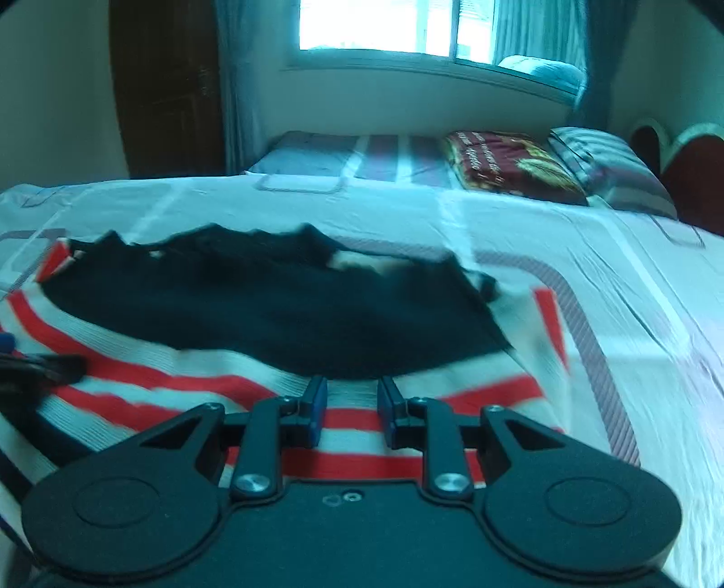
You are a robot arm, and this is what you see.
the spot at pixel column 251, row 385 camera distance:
5.8 inches
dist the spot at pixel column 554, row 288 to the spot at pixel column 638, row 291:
4.5 inches
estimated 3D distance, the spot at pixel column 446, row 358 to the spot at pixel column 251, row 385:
3.9 inches
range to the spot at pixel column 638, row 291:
9.8 inches
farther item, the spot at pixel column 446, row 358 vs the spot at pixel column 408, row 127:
the spot at pixel column 408, row 127
